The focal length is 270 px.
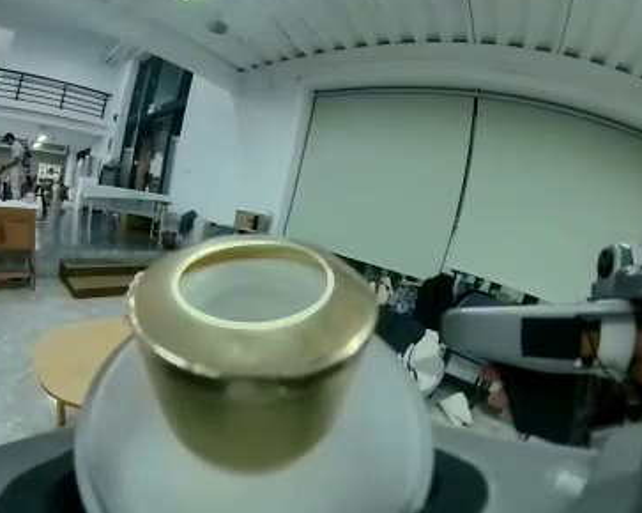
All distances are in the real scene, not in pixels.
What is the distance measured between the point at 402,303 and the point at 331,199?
1.24 meters

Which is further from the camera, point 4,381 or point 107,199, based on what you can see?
point 107,199

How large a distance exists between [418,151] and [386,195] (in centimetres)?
49.7

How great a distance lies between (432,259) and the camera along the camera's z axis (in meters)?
2.43

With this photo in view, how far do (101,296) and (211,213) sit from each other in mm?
1866

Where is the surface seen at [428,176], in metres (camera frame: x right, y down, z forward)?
(0.979, -0.713, 2.425)

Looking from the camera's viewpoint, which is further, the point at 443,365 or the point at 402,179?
the point at 402,179

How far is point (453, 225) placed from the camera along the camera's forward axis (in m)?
2.35

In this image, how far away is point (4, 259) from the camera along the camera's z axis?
1290 millimetres

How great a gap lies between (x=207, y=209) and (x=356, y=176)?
6.439ft

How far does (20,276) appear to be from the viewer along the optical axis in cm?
136.0

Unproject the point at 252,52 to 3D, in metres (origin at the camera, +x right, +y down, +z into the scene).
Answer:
(-0.627, -2.320, 2.584)

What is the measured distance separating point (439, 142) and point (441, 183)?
36.8cm

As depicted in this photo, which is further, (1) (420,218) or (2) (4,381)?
(1) (420,218)

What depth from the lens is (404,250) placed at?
253.8 cm

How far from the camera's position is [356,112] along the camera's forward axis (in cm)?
268.0

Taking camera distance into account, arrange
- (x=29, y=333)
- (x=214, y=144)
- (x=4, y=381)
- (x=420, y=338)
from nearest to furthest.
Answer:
(x=4, y=381) → (x=29, y=333) → (x=420, y=338) → (x=214, y=144)

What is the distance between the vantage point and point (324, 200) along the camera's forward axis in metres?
2.85

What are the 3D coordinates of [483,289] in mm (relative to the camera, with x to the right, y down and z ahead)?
(1397, 252, 2249)

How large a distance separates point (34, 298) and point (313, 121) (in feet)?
10.55

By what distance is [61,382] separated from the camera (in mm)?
418

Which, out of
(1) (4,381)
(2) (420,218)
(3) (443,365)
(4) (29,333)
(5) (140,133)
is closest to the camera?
(1) (4,381)

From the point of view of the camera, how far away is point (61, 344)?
1.801 feet
